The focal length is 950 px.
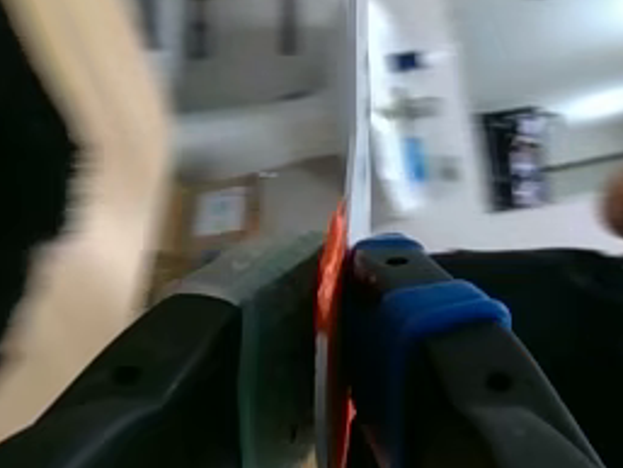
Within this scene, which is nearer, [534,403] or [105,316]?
[534,403]

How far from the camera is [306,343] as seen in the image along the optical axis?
118 mm

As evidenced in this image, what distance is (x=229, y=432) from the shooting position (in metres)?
0.099

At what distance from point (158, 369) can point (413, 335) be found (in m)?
0.025

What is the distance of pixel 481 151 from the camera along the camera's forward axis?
8.900ft

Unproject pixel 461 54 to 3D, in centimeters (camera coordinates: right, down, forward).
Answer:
(43.3, -51.5, 270.0)

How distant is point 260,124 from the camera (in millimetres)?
2434

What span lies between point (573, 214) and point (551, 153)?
0.268 meters

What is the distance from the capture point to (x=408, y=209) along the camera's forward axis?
2417mm

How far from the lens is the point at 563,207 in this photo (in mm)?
2602

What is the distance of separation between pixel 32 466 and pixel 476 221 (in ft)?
8.296

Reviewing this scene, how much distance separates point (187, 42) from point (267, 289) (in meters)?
2.575

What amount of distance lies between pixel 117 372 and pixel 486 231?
8.270 ft

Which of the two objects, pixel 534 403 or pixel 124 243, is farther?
pixel 124 243

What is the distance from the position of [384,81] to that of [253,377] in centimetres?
236.4

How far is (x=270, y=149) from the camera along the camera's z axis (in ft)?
7.994

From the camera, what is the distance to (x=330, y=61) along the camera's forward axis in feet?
7.849

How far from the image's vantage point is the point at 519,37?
104.24 inches

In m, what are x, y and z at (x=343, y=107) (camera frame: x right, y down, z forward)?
(0.083, -0.313, 2.379)

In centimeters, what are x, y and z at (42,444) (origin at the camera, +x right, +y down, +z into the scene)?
(-2.1, 1.7, 7.8)
